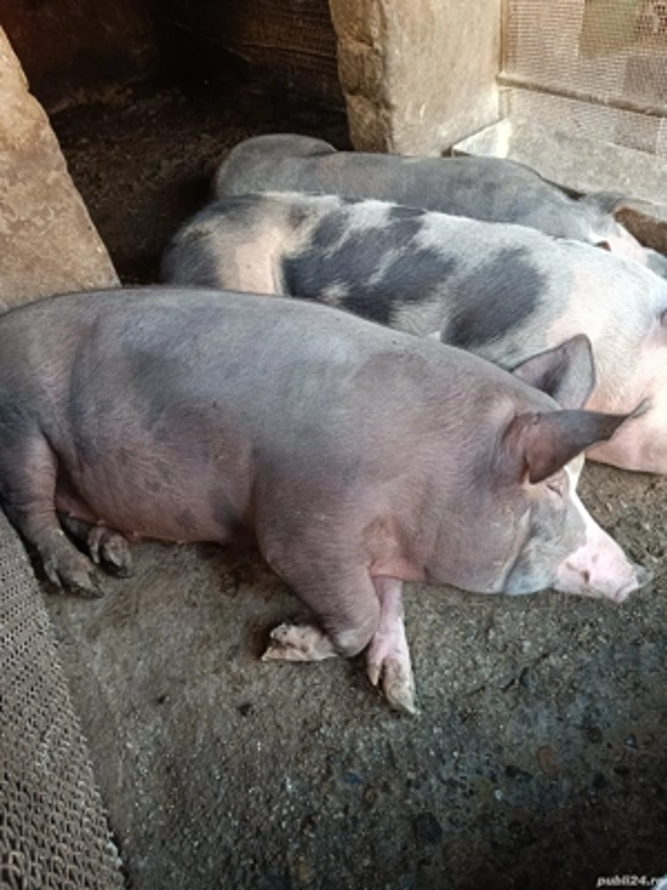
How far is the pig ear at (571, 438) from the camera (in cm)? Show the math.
Opposite edges: (522, 480), (622, 414)
Real span ~ 17.7 cm
Span in pixels = sqrt((622 - 522)**2 + (480 - 414)**2) = 120 px
Focal length ~ 620 px
Depth = focal length * real span / span in pixels = 620 * 17.7 / 120 = 91.5 cm
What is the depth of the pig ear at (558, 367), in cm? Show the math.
Opposite edges: (511, 371), (595, 371)
Real span ~ 13.7 cm
Span in pixels = 595 - 511 = 84 px
Depth = focal length * real span / span in pixels = 620 * 13.7 / 84 = 101.1 cm
